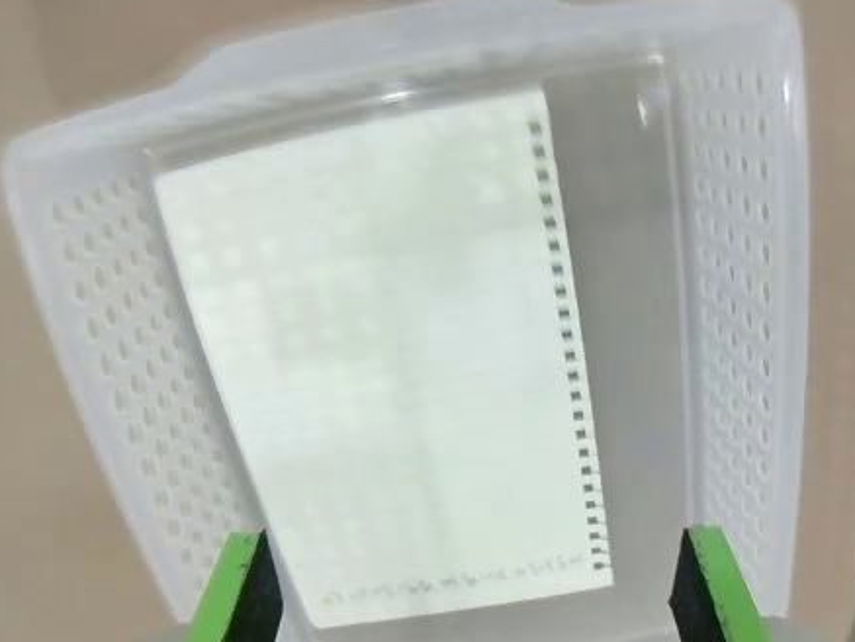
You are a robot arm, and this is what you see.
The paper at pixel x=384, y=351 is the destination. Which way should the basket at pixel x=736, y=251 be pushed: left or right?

left

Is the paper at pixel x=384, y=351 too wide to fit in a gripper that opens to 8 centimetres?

yes

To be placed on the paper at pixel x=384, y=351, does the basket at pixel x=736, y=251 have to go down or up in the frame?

down

